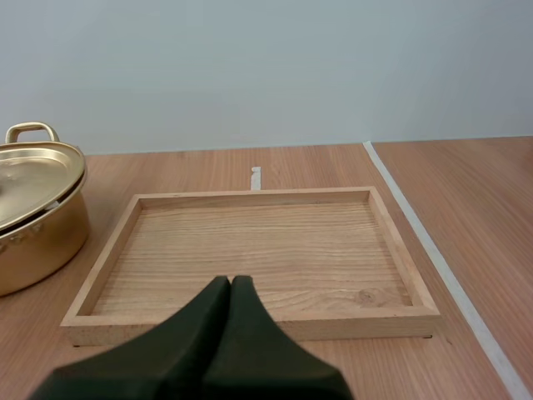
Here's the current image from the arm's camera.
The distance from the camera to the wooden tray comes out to twenty-eight centimetres.
